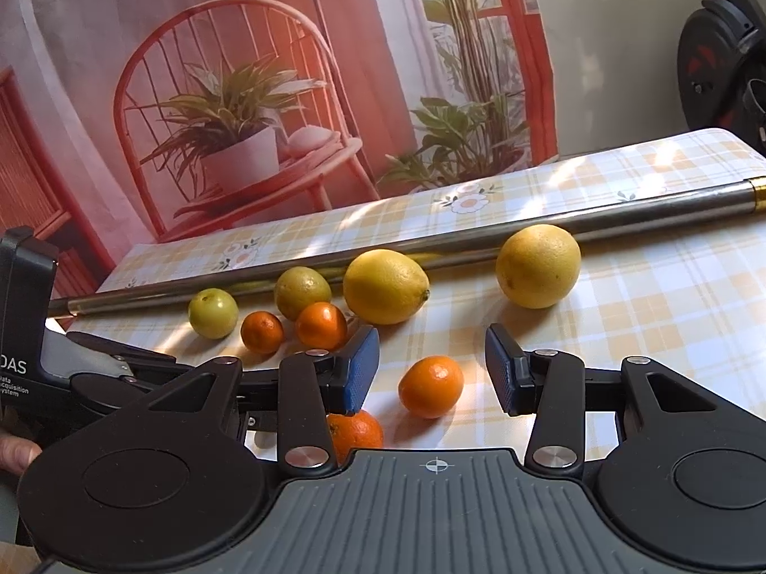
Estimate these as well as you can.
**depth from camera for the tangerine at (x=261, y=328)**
~0.304 meters

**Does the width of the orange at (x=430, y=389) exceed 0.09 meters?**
no

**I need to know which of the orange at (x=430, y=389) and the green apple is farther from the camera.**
the green apple

